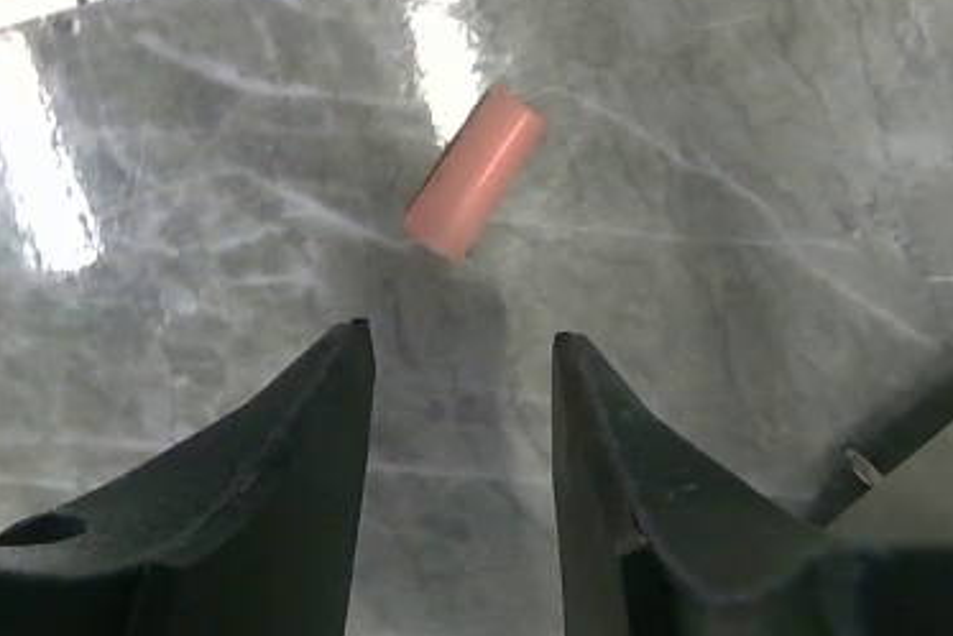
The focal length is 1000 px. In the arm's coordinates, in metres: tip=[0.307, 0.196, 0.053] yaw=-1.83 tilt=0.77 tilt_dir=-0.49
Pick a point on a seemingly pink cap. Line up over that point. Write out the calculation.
Seemingly pink cap: pixel (473, 172)
Spot straight below the gripper: (425, 299)
Offset right in the picture ~ 0.007 m
Offset up in the picture ~ 0.024 m
Picture right, in the arm's axes = (cos(yaw), sin(yaw)) = (cos(-1.83), sin(-1.83)) = (-0.256, -0.967)
Picture up, in the arm's axes = (-sin(yaw), cos(yaw)) = (0.967, -0.256)
Move = offset right * picture right + offset up * picture up = 0.007 * (-0.256, -0.967) + 0.024 * (0.967, -0.256) = (0.021, -0.013) m
New position = tip + move = (0.307, 0.196) + (0.021, -0.013) = (0.328, 0.183) m
Distance to move = sqrt(0.021**2 + (-0.013)**2) = 0.025 m
Lined up before the move (within 0.02 m)? 0.025 >= 0.02, so no
